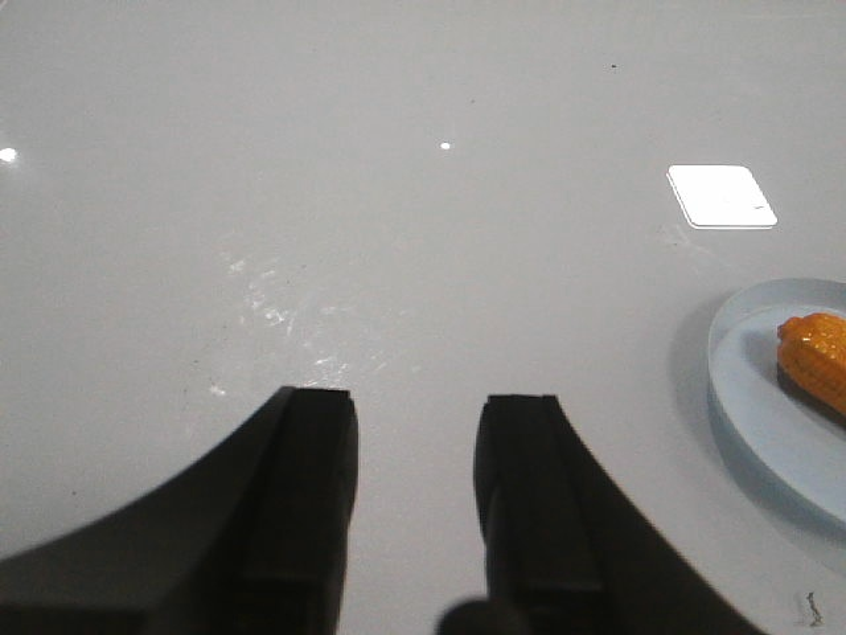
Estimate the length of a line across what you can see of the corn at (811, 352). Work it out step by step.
Real size ~ 4.8 cm
Endpoints: (811, 314), (811, 394)
Size in the image = 394 - 314 = 80 px
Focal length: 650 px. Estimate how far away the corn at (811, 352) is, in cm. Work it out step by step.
Distance = focal length * real size / size in the image = 650 * 4.8 / 80 = 39.0 cm
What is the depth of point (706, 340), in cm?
43.3
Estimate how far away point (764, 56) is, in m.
0.693
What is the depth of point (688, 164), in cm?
56.0
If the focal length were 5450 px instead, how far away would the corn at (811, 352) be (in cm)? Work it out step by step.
Distance = focal length * real size / size in the image = 5450 * 4.8 / 80 = 327.0 cm
